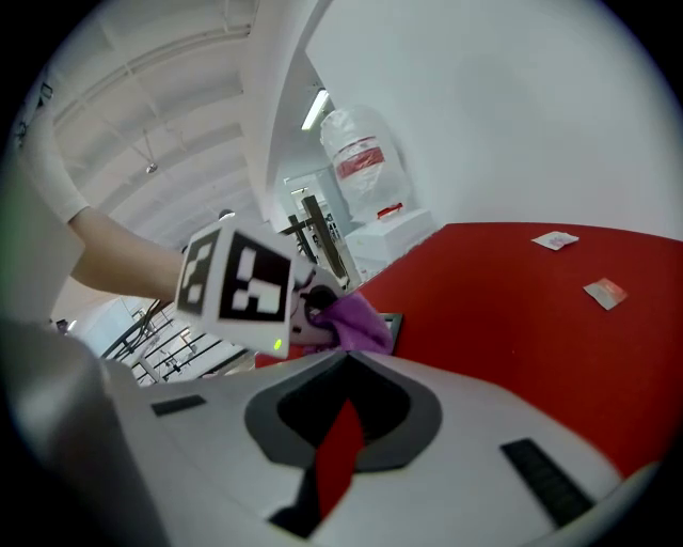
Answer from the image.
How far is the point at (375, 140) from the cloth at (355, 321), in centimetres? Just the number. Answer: 59.1
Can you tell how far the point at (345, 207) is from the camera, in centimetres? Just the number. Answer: 505.8
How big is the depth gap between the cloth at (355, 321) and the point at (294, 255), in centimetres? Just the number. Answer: 6.5
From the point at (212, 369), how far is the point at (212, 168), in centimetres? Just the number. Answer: 468.9
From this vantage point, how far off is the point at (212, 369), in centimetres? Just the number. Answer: 151.0
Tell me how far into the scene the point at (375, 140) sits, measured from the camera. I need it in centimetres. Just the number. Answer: 46.4
